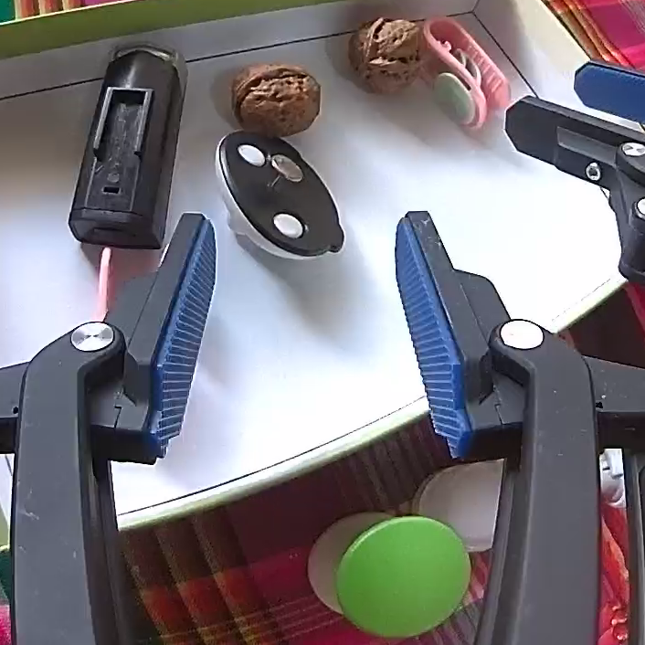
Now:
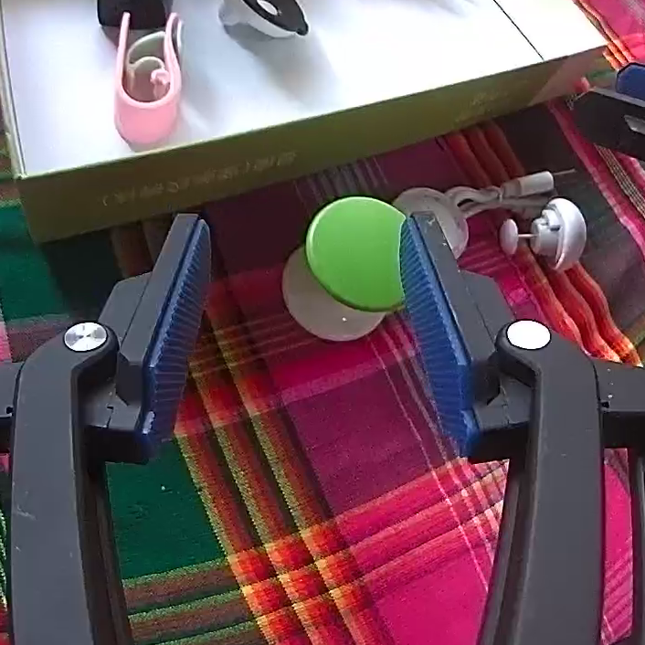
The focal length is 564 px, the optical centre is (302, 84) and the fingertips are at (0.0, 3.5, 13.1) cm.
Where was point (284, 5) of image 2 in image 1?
[310, 211]
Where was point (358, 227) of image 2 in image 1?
[398, 560]
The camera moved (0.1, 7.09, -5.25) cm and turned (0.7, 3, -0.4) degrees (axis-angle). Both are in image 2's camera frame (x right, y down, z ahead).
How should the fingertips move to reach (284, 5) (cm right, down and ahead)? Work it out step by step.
Same point in image 1: (310, 211)
Lens distortion: small
Corrected for the turn = (310, 211) rotated by (-0.7, -3, 0.4) degrees = (280, 218)
Disparity in y = 218 - 5 = 213 px
Pixels from centre = 218 - 84 = 134 px
Depth = (focal length · move down - pixels from centre · move ahead) / disparity = (564 · 7.09 - 134 · (-5.25)) / 213 = (3998.76 - (-703.5)) / 213 = 4702.26 / 213 = 22.1 cm
Right of the camera = (x - centre x) · depth / focal length = (284 - 302) · 22.1 / 564 = -0.7 cm
Down from the camera = (y - centre y) · depth / focal length = (5 - 84) · 22.1 / 564 = -3.1 cm
Offset = (right, down, depth) - fingertips = (-0.7, -3.1, 22.1) - (0.0, 3.5, 13.1) = (-0.7, -6.6, 9.0) cm
Is that point where the fingertips would close? no
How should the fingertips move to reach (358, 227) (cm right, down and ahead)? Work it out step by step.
Same point in image 1: (398, 560)
Lens distortion: too large to triangulate
Depth ≈ 14.6 cm
Right of the camera = (x - centre x) · depth / focal length = (358 - 302) · 14.6 / 564 = 1.4 cm
Down from the camera = (y - centre y) · depth / focal length = (227 - 84) · 14.6 / 564 = 3.7 cm
Offset = (right, down, depth) - fingertips = (1.4, 3.7, 14.6) - (0.0, 3.5, 13.1) = (1.4, 0.2, 1.5) cm
Is that point where the fingertips would close? maybe
